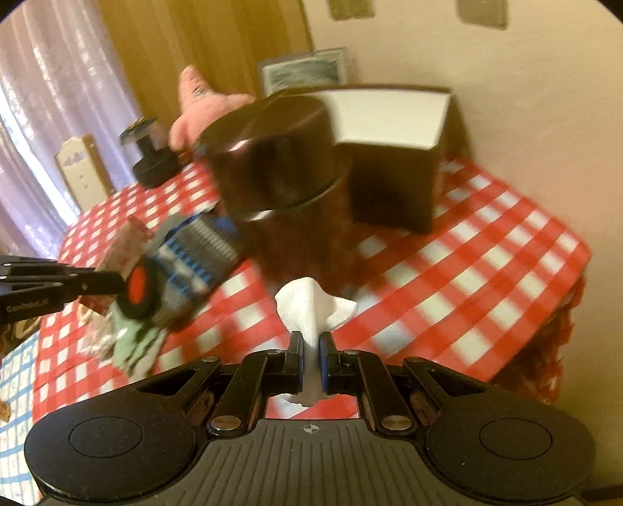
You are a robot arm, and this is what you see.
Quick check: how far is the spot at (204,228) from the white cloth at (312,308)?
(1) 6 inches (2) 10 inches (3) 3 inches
2
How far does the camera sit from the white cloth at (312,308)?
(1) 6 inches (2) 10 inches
1
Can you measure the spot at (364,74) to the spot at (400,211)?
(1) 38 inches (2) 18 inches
2
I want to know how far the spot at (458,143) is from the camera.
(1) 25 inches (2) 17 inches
2
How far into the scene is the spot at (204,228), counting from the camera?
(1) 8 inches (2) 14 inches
2
